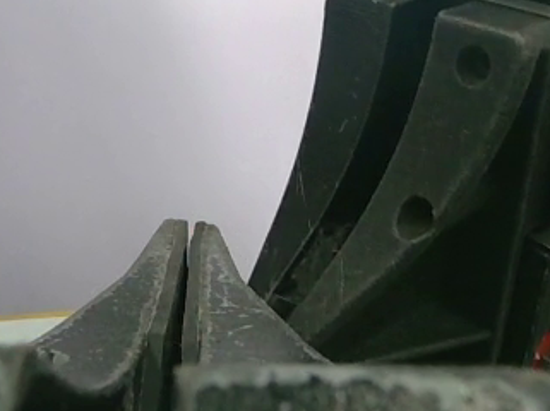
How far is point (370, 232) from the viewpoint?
144mm

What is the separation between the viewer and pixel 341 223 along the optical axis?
159mm

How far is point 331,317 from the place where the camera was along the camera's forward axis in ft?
0.475

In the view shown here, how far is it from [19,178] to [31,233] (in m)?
0.077

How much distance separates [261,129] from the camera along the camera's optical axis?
2.602 feet

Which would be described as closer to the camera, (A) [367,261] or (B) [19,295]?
(A) [367,261]

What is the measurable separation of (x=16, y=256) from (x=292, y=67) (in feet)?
1.522

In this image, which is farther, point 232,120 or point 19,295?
point 19,295

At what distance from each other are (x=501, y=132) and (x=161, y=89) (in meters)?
0.715

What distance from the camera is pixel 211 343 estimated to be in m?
0.083

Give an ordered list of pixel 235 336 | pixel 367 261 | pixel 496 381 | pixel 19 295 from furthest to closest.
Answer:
pixel 19 295 > pixel 367 261 > pixel 235 336 > pixel 496 381

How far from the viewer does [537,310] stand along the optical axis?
0.524 ft

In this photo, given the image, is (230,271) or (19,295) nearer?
(230,271)

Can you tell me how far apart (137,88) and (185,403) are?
81.2cm

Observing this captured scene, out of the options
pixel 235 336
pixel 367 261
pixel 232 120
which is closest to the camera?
pixel 235 336

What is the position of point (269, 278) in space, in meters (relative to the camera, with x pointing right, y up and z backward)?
(-0.002, -0.017, -0.160)

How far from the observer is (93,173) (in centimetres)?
85.5

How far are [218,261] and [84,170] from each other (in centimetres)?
77.9

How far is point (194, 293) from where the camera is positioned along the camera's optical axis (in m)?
0.103

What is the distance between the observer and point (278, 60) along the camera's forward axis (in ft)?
2.526

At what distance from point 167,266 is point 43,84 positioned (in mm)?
798

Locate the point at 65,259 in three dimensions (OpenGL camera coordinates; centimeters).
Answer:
(-28.3, -7.3, -89.2)

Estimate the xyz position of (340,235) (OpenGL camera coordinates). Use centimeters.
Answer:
(1.5, -0.7, -15.8)
